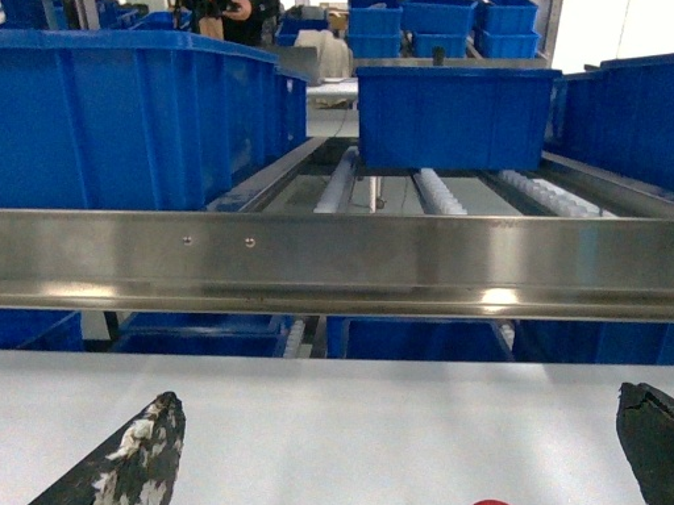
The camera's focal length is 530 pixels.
> From the camera, how far is pixel (498, 384)? Answer in centimetres. Don't use digits.
Fifty-one centimetres
> From the camera, how far is pixel (439, 108)? Answer in centimetres. Don't use digits.
Ninety-two centimetres
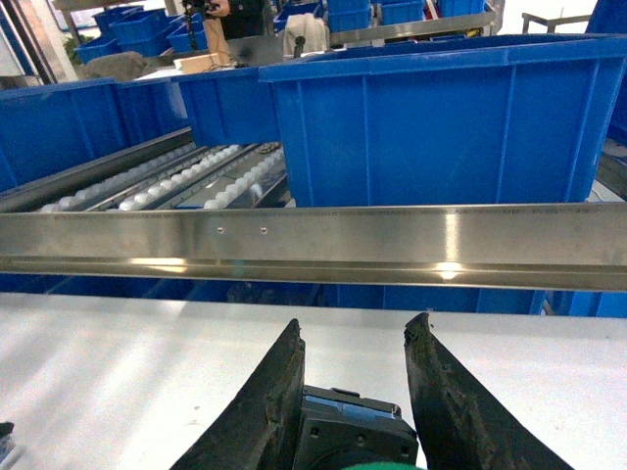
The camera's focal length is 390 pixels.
> From the camera, how far is pixel (532, 188)? Answer in centimetres. Don't use digits.
Forty centimetres
> From the camera, how far is the green button near (353, 431)? Answer in centimetres. Don't use digits.
Ten centimetres
